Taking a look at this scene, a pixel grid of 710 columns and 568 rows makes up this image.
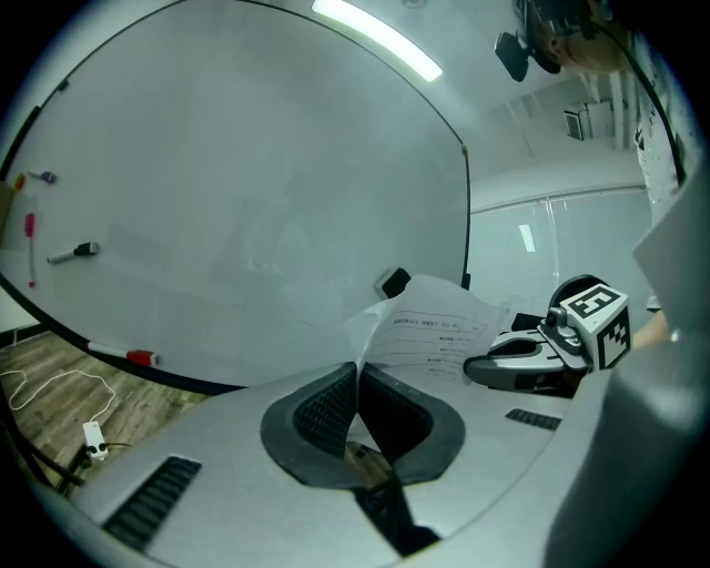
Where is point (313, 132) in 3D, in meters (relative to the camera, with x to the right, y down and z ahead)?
(-0.066, -0.240, 0.208)

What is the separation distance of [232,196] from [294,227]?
0.088m

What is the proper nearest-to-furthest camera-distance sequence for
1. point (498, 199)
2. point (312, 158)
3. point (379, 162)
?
point (312, 158) < point (379, 162) < point (498, 199)

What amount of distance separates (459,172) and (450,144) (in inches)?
4.59

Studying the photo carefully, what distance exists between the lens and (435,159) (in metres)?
0.395

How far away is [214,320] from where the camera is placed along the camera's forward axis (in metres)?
0.162

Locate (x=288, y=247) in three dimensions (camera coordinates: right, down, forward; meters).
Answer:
(-0.085, -0.046, 0.204)

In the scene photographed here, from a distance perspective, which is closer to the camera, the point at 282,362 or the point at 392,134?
the point at 282,362

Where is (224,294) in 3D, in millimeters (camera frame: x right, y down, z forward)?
(-153, 13, 167)

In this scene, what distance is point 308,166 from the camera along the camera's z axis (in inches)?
8.27

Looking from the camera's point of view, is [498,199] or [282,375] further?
[498,199]

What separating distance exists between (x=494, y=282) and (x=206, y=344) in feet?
7.366

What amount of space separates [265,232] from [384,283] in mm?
182

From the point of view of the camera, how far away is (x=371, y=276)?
0.894 feet

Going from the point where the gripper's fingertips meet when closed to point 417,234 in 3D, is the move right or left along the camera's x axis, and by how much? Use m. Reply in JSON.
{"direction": "right", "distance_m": 0.125}

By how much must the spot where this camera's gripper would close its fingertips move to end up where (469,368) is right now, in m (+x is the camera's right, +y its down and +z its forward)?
(0.117, 0.039, 0.040)

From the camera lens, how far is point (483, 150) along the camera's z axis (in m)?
1.623

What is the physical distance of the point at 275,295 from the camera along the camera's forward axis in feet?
0.653

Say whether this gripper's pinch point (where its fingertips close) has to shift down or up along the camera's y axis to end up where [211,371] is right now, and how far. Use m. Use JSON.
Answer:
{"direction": "down", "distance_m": 0.057}

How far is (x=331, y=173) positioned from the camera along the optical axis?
22.9 cm

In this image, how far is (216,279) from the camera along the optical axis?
16.2cm

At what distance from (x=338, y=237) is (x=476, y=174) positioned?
2668 mm

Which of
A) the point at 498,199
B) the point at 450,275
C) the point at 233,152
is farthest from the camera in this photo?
the point at 498,199

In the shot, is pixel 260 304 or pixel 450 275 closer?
pixel 260 304

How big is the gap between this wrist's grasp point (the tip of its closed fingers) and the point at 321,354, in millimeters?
146

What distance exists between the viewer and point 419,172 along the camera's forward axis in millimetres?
347

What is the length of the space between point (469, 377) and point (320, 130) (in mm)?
403
